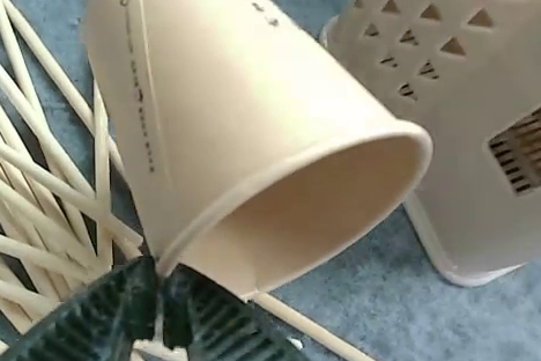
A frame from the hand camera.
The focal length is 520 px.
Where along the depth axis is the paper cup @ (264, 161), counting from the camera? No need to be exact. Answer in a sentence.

Relative to the camera, the paper cup @ (264, 161) sits at a depth of 10 cm.

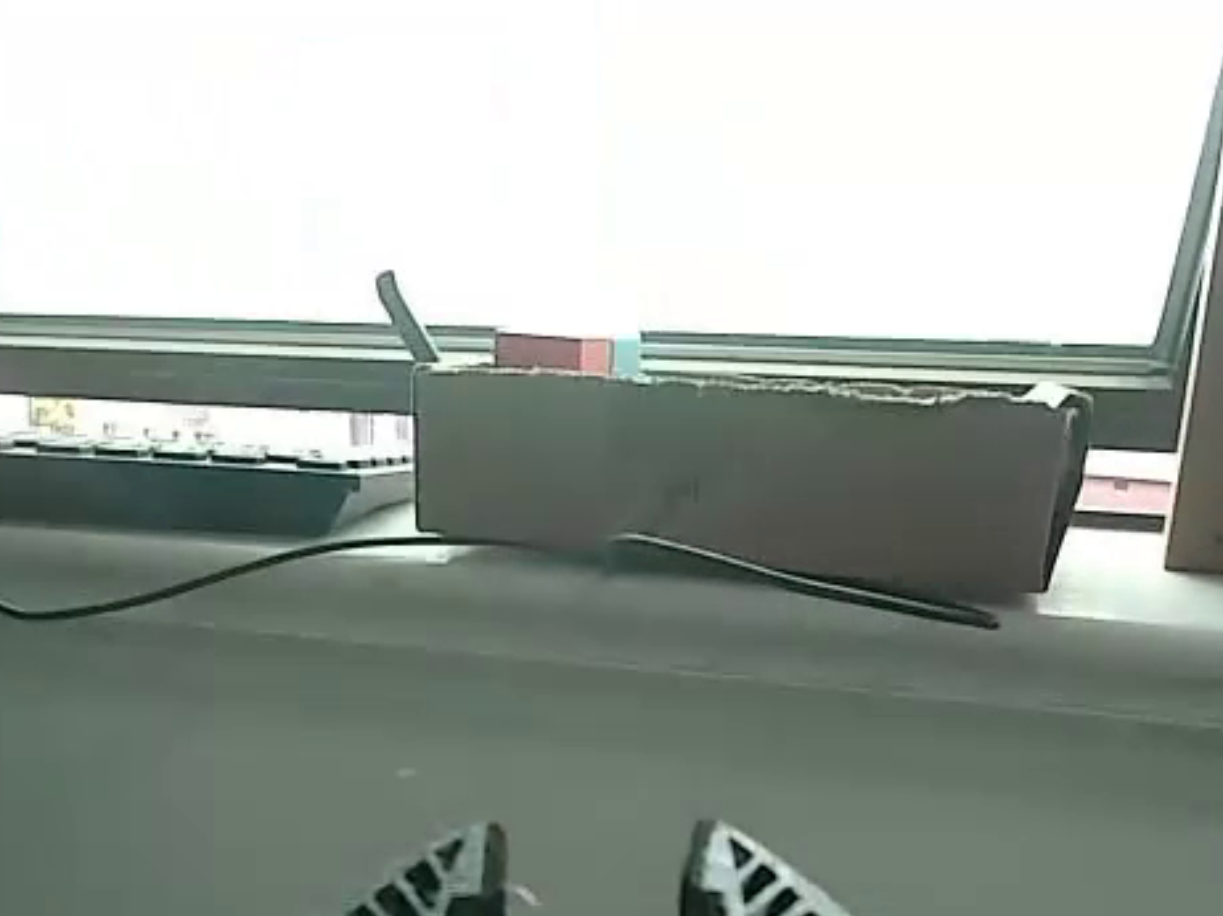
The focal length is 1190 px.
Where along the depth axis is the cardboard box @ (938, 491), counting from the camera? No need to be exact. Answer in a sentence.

Relative to the camera, the cardboard box @ (938, 491) sits at a depth of 31 cm.

